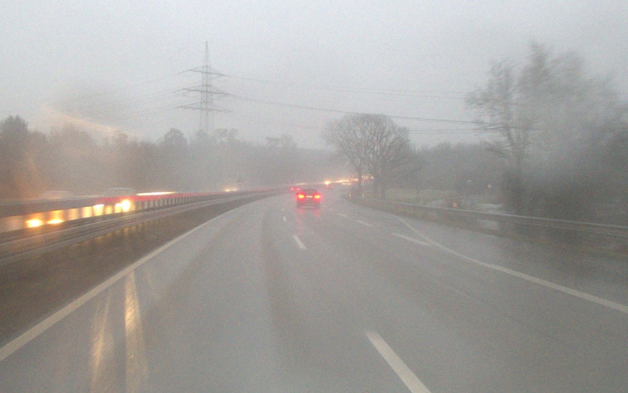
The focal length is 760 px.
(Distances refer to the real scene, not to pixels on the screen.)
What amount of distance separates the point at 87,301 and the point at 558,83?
26641 millimetres

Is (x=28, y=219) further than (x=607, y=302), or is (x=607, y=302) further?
(x=28, y=219)

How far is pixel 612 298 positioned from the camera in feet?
38.1

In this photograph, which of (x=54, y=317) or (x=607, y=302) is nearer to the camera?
(x=54, y=317)

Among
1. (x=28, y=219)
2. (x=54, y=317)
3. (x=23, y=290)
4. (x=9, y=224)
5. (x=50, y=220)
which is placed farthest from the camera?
(x=50, y=220)

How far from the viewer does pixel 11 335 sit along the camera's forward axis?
7.50 meters

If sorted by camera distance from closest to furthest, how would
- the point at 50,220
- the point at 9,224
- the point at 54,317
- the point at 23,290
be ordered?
the point at 54,317
the point at 23,290
the point at 9,224
the point at 50,220

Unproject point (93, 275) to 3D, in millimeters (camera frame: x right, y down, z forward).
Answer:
(-3749, 1274, 12685)

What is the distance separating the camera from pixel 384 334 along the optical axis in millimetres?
8132

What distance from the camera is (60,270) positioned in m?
13.1

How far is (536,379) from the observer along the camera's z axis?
6.44 m

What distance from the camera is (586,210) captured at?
32207 millimetres

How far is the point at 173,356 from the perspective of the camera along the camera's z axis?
6813mm

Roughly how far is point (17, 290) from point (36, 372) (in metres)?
4.71

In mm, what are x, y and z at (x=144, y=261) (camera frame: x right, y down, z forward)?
(-3509, 1286, 15542)

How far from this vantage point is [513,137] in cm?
3940

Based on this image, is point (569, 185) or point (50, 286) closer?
point (50, 286)

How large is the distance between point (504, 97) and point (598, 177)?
856 centimetres

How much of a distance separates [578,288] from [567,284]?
68cm

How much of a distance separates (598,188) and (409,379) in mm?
27402

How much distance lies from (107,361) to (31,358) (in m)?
0.71

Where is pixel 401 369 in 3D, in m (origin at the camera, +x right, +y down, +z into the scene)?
(0.76, 1.43, 6.65)

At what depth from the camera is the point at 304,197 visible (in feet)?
202
